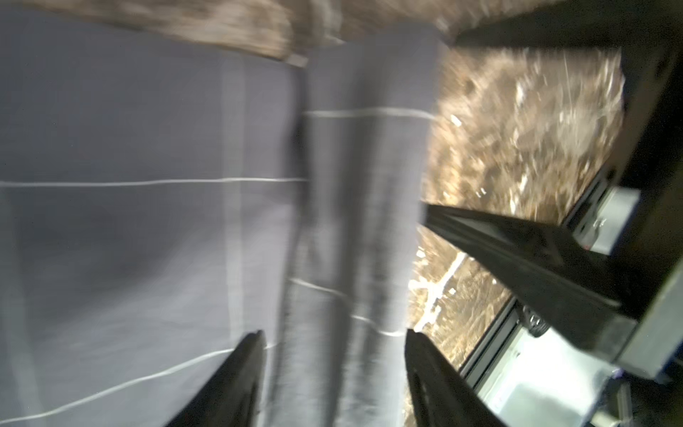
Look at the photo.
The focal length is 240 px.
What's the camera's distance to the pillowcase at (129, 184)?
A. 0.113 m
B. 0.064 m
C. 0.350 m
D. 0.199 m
A
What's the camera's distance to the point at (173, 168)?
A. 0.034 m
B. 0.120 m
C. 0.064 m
B
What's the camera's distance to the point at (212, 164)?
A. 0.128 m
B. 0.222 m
A
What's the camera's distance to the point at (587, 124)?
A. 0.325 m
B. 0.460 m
A
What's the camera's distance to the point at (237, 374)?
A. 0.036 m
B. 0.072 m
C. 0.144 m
B
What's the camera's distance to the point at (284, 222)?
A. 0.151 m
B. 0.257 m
A
